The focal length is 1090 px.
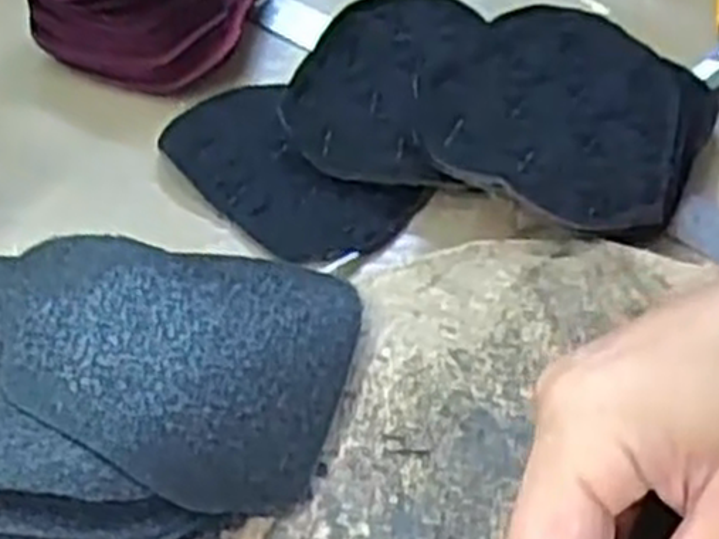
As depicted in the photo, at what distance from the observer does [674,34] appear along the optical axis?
48.6 cm

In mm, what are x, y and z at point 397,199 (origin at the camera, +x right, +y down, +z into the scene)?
(14, -26, 397)

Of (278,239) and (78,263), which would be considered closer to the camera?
(78,263)

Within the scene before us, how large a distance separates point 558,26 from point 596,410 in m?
0.223

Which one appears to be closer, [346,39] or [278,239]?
[278,239]

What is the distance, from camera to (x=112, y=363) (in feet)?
0.978

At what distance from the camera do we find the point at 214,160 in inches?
16.09

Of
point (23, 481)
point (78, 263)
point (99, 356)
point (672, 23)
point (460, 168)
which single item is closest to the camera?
point (23, 481)

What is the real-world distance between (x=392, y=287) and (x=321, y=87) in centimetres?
10.8

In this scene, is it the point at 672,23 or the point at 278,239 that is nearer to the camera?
the point at 278,239

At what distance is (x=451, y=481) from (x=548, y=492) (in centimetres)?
6.9

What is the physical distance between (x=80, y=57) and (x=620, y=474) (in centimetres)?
30.0

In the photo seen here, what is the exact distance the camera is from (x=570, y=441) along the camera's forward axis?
0.235 meters

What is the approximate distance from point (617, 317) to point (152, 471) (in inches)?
6.11

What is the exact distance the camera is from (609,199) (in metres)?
0.368

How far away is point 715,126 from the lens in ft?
1.421

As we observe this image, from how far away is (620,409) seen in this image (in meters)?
0.231

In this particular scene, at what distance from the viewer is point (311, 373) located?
1.037 ft

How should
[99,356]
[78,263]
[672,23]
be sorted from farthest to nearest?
[672,23]
[78,263]
[99,356]

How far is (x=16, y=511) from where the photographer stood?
0.869 feet

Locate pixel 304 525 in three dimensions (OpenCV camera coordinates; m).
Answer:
(-0.015, 0.068, 0.293)

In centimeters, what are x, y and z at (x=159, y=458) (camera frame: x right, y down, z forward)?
(-5.1, 4.8, 28.0)

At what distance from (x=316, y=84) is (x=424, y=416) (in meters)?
0.163
